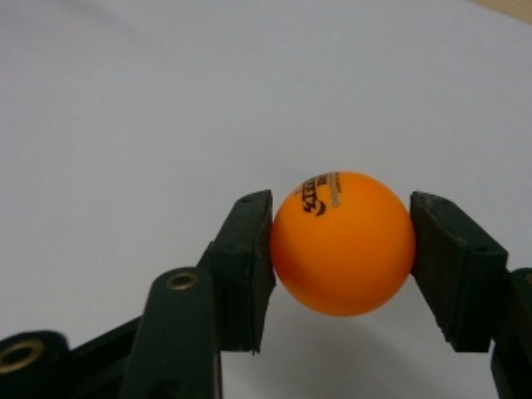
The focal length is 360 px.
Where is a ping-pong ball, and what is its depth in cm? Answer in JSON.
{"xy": [343, 236], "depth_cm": 7.7}
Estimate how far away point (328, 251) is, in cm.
7.7
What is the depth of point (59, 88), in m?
0.203
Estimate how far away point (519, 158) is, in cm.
19.0
